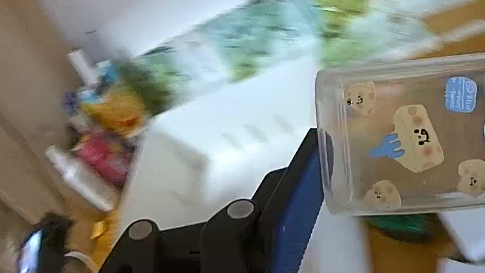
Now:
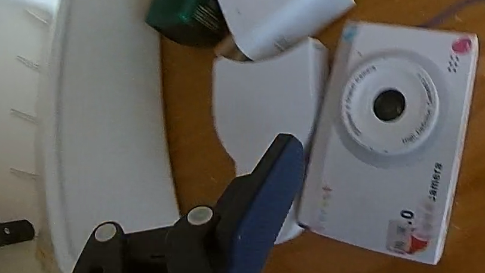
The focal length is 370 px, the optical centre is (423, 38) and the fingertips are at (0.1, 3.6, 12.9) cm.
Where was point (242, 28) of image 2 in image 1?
[467, 243]
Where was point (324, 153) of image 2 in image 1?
out of view
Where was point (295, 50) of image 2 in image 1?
out of view
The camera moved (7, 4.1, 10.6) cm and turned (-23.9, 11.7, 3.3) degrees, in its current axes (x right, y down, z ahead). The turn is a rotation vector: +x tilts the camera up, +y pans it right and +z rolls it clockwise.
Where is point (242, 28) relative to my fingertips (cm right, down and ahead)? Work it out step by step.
Match in image 1: (467, 243)
Lens distortion: too large to triangulate
Depth by eye ≈ 15.7 cm
Right of the camera ≈ -8.4 cm
Down from the camera ≈ -0.5 cm
Offset = (right, down, depth) - fingertips = (-8.4, -0.5, 15.7) - (0.1, 3.6, 12.9) = (-8.5, -4.1, 2.8) cm
Between the fingers? no
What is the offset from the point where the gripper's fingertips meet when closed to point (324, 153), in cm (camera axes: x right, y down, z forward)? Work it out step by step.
Match in image 1: out of view, so can't triangulate
Depth by eye ≈ 14.0 cm
Right of the camera ≈ -4.0 cm
Down from the camera ≈ 4.6 cm
Offset = (right, down, depth) - fingertips = (-4.0, 4.6, 14.0) - (0.1, 3.6, 12.9) = (-4.1, 1.0, 1.1) cm
Between the fingers? maybe
